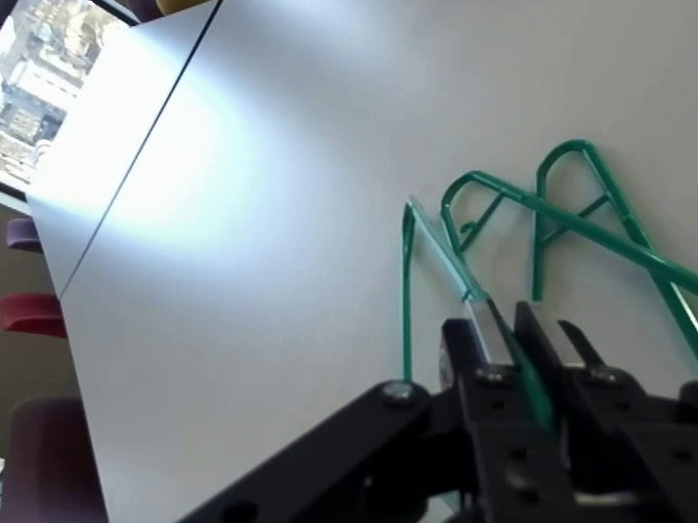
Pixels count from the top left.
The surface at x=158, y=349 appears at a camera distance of 87.1 cm.
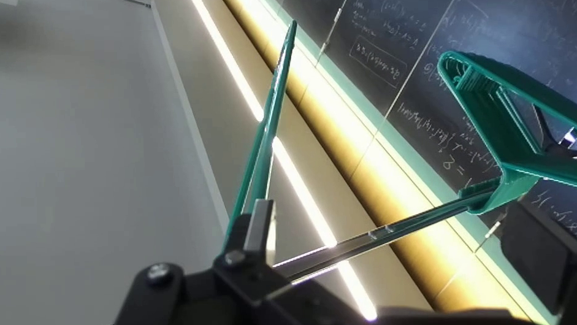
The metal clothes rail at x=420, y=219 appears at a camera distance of 62.9 cm.
